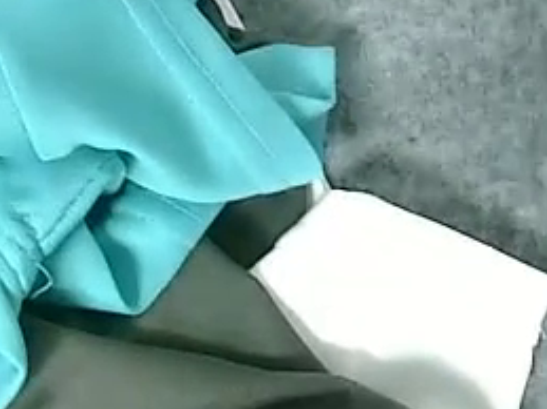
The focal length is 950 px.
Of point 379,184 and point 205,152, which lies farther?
point 379,184

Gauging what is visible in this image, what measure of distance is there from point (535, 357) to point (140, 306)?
0.110 meters

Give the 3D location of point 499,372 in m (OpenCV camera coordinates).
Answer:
(0.061, 0.045, 0.249)

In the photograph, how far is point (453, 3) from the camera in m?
0.274

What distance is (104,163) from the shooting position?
0.222 metres

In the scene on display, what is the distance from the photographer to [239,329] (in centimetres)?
23.9

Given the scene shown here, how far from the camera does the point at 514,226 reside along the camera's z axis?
264 millimetres

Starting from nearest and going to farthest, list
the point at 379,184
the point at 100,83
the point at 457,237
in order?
the point at 100,83
the point at 457,237
the point at 379,184

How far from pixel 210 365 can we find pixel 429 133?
0.093 meters

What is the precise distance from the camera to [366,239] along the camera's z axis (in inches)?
9.73

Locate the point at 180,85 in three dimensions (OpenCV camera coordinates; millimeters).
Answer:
(-21, -27, 223)

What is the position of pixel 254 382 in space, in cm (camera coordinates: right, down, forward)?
(-0.5, 4.4, 23.4)

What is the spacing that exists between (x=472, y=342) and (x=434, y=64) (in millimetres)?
80

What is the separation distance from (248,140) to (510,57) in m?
0.086

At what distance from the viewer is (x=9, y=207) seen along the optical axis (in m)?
0.213

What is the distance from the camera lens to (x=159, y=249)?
0.237 m

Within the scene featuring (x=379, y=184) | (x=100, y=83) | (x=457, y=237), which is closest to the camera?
(x=100, y=83)

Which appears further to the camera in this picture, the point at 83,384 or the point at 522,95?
the point at 522,95

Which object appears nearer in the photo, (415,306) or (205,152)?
(205,152)

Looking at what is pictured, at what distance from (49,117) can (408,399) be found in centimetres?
11.9

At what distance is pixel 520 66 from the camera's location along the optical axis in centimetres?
26.8

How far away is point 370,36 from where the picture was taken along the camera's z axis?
278mm

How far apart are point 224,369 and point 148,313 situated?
0.91 inches
